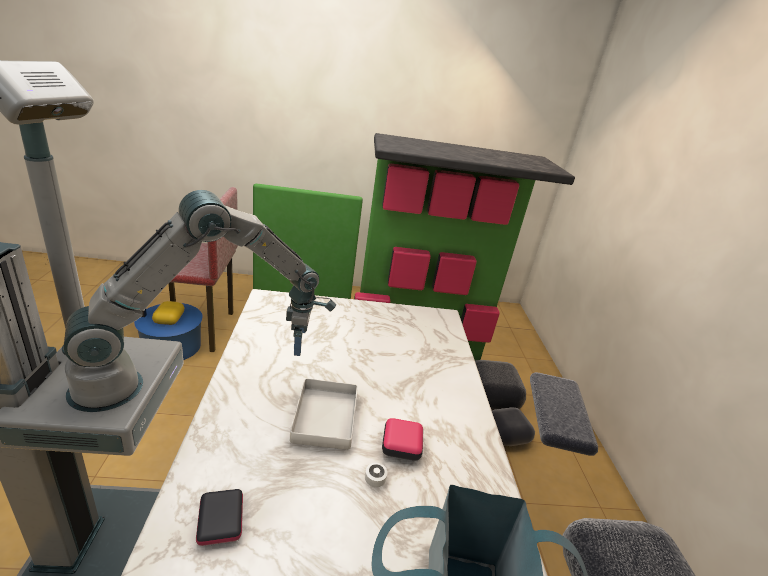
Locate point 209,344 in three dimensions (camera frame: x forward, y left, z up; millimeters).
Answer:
(2670, 1043, -338)

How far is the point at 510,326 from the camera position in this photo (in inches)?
136.26

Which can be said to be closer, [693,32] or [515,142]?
[693,32]

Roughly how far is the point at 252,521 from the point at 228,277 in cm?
207.4

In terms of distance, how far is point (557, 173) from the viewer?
1902 mm

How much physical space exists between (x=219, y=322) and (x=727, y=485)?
109.01 inches

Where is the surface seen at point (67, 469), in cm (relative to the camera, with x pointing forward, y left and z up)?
(126.4, 89.6, -51.4)

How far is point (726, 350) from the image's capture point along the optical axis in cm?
176.3

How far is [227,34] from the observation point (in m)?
2.783

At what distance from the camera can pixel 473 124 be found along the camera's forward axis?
10.149ft

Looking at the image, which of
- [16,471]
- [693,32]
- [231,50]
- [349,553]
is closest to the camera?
[349,553]

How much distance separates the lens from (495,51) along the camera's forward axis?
9.449ft

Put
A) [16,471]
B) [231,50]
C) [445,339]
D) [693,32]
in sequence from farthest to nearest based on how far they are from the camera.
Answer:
[231,50]
[693,32]
[445,339]
[16,471]

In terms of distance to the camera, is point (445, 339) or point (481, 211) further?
point (481, 211)

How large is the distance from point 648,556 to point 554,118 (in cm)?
280.5

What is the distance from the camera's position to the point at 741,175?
1780 millimetres

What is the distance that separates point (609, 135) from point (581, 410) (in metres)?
1.946

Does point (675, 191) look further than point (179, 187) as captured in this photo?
No

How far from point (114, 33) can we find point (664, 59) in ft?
10.407

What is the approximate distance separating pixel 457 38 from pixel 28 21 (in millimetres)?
2630

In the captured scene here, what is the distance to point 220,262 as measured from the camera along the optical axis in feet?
8.113

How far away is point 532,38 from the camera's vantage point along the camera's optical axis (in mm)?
2851

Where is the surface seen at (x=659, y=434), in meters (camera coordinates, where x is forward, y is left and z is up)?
(2.068, -1.275, -0.678)
